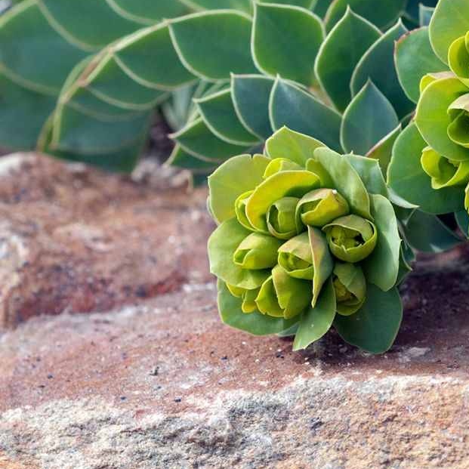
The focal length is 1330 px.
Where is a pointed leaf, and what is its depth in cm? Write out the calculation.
Location: (344, 56)
Opposite edges: (328, 96), (357, 15)
Span in the image = sqrt((357 - 328)^2 + (96 - 15)^2) = 86 px
Physical span ≈ 2.4 cm
Distance from the camera = focal length * physical span / span in the image = 1330 * 2.4 / 86 = 37.1 cm
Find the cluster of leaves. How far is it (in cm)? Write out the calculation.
Location: (307, 244)
Opposite edges: (243, 155), (384, 350)
Span in the image = sqrt((384 - 243)^2 + (350 - 155)^2) = 241 px
Physical span ≈ 6.2 cm
Distance from the camera = focal length * physical span / span in the image = 1330 * 6.2 / 241 = 34.2 cm
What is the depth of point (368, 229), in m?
0.339
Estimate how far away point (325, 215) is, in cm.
33.7
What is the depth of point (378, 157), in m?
0.357
